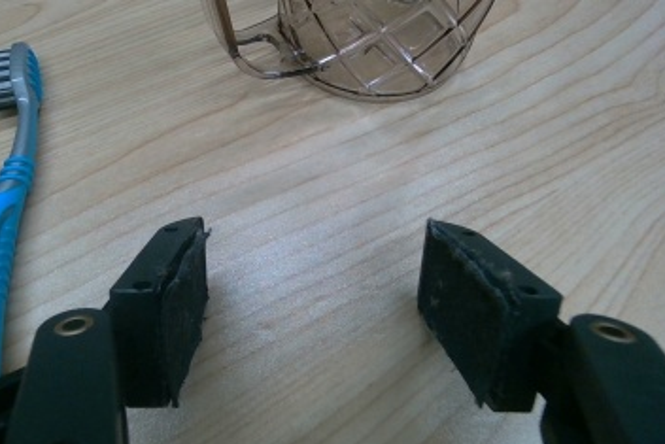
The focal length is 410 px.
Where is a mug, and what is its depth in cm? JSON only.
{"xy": [356, 46], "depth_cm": 12.7}
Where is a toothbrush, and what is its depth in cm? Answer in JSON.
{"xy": [0, 210], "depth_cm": 10.9}
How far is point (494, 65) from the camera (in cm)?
15.5
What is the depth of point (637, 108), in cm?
14.4
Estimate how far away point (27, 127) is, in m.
0.127
